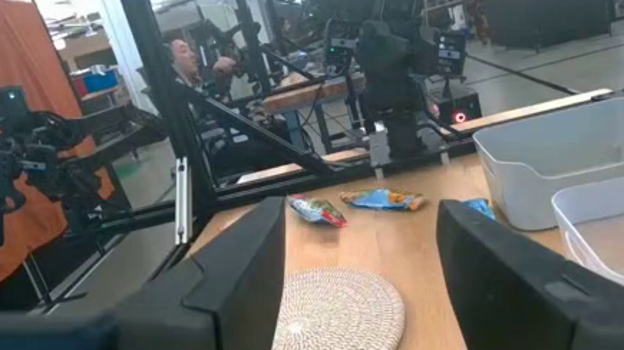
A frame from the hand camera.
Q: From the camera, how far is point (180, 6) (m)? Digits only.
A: 4.078
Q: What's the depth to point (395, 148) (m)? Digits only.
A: 0.762
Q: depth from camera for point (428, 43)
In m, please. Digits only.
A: 0.577
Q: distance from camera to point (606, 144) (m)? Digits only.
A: 0.563
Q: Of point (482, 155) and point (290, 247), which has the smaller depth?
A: point (482, 155)
